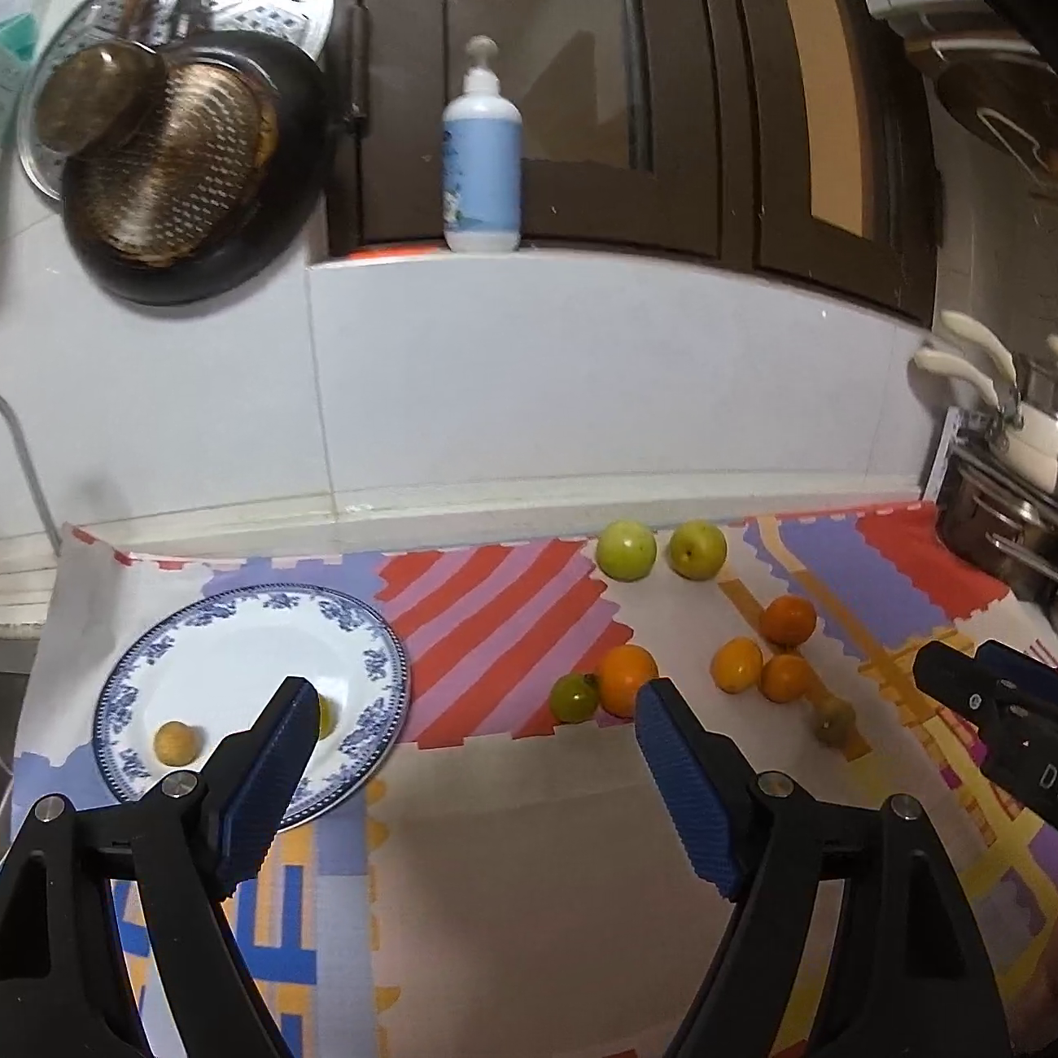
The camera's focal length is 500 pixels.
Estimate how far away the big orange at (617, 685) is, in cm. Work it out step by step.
Physical size ≈ 4.0 cm
Edge pixels: (604, 707), (641, 647)
Apparent size = √((641 − 604)² + (707 − 647)²) = 70 px
Distance = focal length × physical size ÷ apparent size = 500 × 4.0 ÷ 70 = 28.6 cm
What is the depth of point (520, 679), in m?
0.307
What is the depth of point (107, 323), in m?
0.288
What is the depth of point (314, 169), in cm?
25.2
